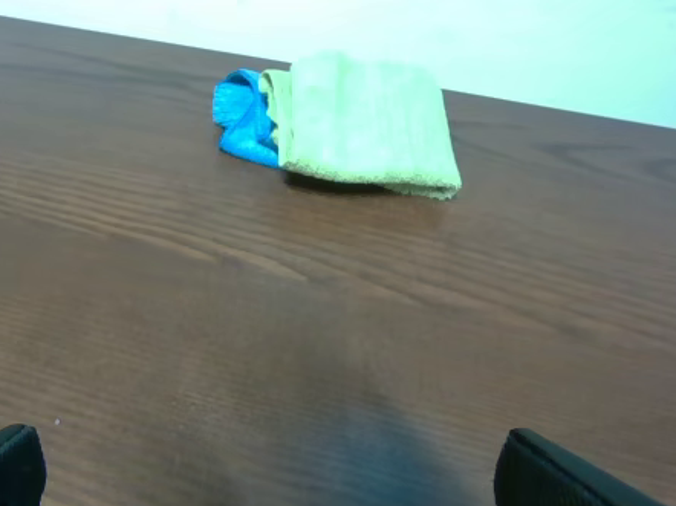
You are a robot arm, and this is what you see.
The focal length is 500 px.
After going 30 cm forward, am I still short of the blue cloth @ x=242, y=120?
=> yes
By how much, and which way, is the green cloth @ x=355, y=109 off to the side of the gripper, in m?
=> right 0.069 m
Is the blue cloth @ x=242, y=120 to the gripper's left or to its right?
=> left
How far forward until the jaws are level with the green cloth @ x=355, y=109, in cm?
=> ~33.0 cm
